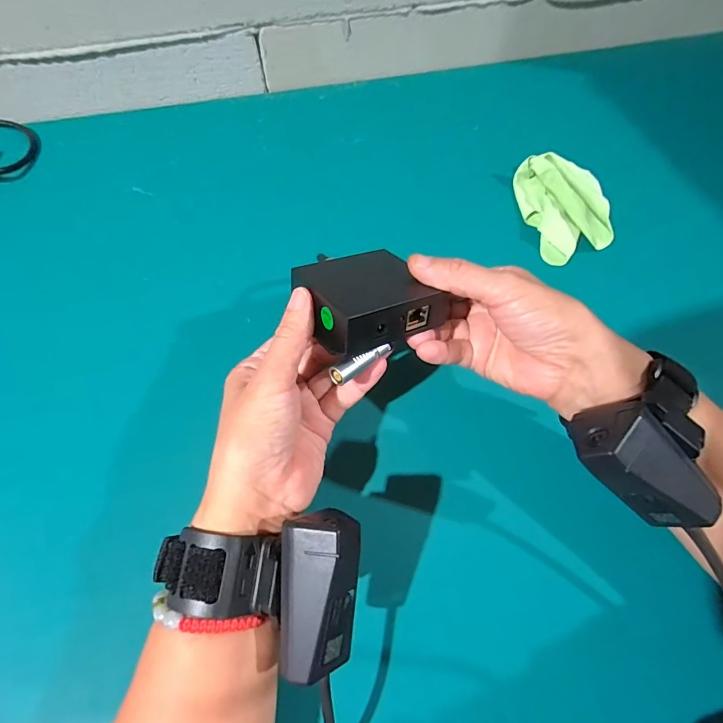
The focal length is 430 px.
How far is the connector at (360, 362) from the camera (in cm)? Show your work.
Endpoints: (331, 381), (390, 344)
Physical size ≈ 3.9 cm
Size in pixels = √((390 − 331)² + (381 − 344)²) = 70 px
Depth = focal length × physical size ÷ size in pixels = 430 × 3.9 ÷ 70 = 24.0 cm
